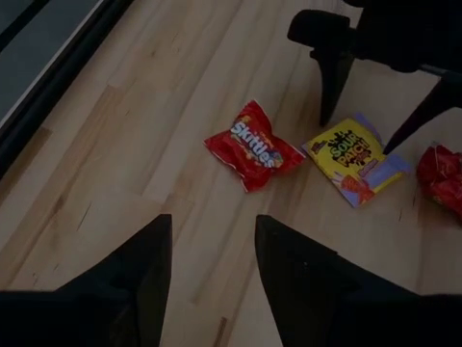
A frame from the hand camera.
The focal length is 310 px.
Suppose the red wrapper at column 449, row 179 is dragged straight away from the pinched red packet at column 245, row 146. Which way does it move in the camera's view, left or right? Answer: Right
For a person standing where the camera is and facing the same way, which hand, left or right, is nearer to the red wrapper? Answer: Right
